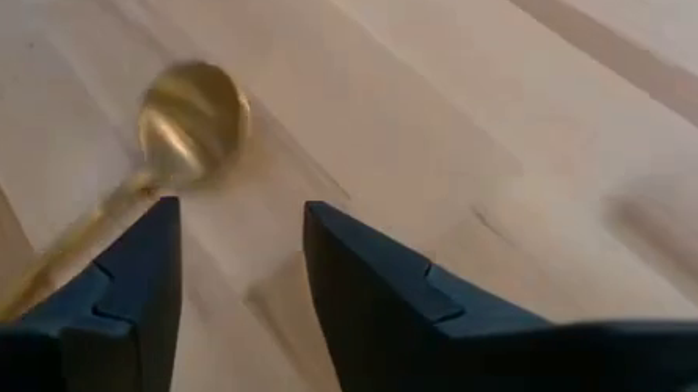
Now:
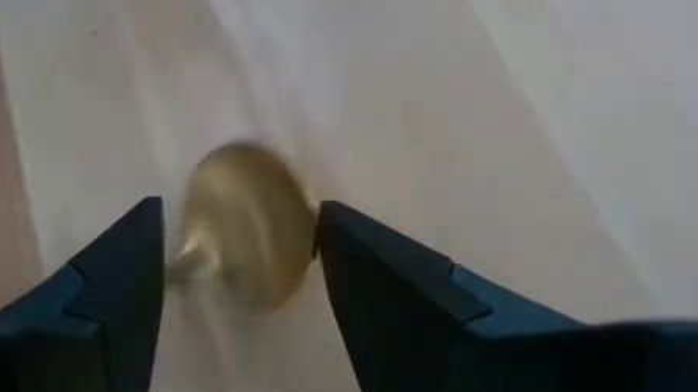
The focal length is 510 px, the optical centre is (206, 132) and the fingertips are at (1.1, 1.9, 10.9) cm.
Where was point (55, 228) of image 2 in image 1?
[33, 209]
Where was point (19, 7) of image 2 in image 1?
out of view
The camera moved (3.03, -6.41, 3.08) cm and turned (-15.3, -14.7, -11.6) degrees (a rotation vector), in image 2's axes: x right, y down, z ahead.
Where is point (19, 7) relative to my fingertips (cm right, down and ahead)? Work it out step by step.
Match in image 1: out of view, so can't triangulate
Depth: about 17.6 cm
Right of the camera = (x - centre x) * depth / focal length = (19 - 206) * 17.6 / 510 = -6.5 cm
Down from the camera = (y - centre y) * depth / focal length = (7 - 132) * 17.6 / 510 = -4.3 cm
Offset = (right, down, depth) - fingertips = (-6.5, -4.3, 17.6) - (1.1, 1.9, 10.9) = (-7.6, -6.2, 6.7) cm
Between the fingers? no
